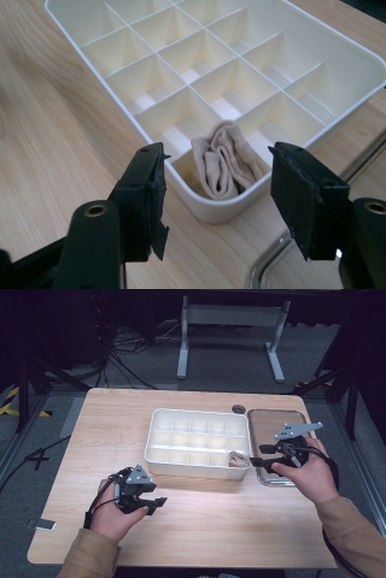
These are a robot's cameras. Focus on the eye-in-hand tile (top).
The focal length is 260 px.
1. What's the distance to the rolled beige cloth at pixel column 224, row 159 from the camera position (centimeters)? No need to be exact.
20 centimeters
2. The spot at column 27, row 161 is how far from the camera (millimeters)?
265 millimeters
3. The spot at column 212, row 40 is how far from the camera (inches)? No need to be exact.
11 inches
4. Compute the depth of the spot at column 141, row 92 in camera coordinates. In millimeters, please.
295 millimeters
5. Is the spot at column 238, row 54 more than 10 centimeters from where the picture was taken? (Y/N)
Y
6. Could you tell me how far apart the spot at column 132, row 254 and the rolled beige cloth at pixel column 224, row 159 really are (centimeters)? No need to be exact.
14 centimeters
